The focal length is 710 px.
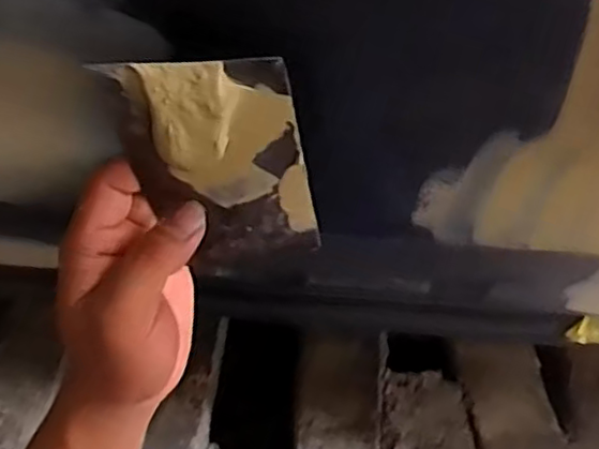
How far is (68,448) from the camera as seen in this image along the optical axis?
1.075ft

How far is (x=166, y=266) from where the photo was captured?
0.308 meters

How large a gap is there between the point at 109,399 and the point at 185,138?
12.4 cm

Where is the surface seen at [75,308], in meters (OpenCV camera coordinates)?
(-0.097, 0.036, 0.308)

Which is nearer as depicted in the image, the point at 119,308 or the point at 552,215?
the point at 119,308

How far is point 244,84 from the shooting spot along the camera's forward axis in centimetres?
27.2

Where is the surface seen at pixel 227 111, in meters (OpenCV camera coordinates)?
(-0.029, -0.045, 0.278)

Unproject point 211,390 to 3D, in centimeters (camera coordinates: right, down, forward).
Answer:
(-11.7, 21.7, 95.4)

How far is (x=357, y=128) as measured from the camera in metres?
0.576

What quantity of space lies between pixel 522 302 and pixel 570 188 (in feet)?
0.593

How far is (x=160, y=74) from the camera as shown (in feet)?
0.862

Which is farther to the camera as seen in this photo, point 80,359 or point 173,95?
point 80,359

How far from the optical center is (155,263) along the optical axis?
30.5 centimetres

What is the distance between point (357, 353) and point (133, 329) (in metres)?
0.669

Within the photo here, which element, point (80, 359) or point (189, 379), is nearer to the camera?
point (80, 359)

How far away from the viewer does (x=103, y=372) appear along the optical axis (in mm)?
316

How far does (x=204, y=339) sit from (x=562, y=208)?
2.176 ft

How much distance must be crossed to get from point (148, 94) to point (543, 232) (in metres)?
0.219

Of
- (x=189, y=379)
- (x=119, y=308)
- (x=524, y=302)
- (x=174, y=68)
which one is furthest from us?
(x=189, y=379)

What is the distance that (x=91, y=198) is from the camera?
1.013ft

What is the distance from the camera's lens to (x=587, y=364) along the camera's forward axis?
38.38 inches

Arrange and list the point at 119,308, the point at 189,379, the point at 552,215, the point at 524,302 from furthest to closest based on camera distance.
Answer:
1. the point at 189,379
2. the point at 524,302
3. the point at 552,215
4. the point at 119,308

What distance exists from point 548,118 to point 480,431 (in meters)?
0.733
